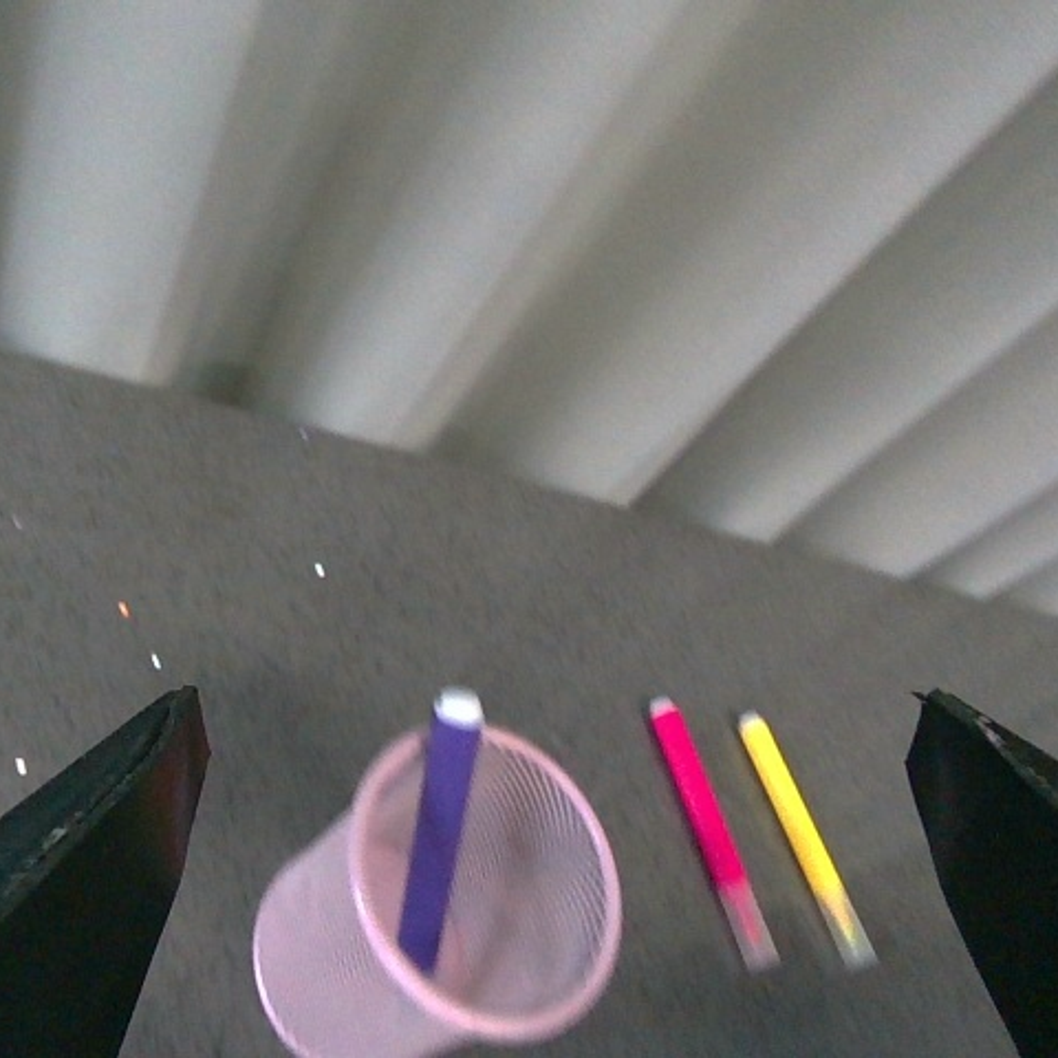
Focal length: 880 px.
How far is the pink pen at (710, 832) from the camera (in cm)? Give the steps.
Actual size ≈ 13.6 cm
Opposite edges: (657, 700), (765, 967)
Size in pixels = √((765 − 657)² + (967 − 700)²) = 288 px
Depth = focal length × actual size ÷ size in pixels = 880 × 13.6 ÷ 288 = 41.6 cm
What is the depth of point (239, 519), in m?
0.418
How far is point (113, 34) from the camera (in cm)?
31.3
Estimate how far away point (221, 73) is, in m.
0.322
